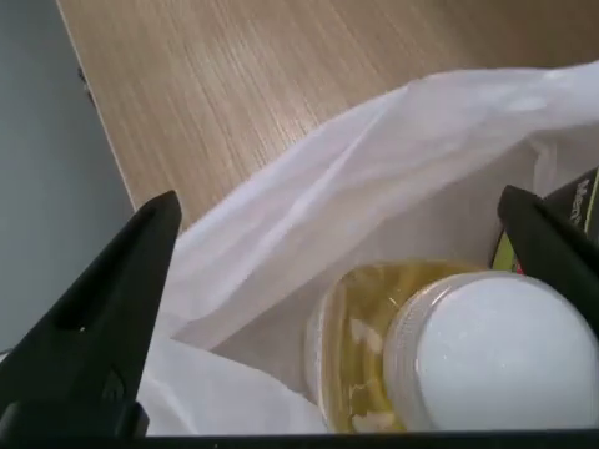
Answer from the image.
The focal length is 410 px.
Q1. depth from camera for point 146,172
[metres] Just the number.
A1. 0.204

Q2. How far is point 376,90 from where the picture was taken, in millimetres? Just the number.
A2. 219

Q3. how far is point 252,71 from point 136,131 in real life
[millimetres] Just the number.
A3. 69

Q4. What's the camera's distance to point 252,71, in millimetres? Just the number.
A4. 221

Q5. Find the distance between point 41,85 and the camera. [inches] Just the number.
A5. 33.8

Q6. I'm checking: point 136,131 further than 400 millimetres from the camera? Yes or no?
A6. no

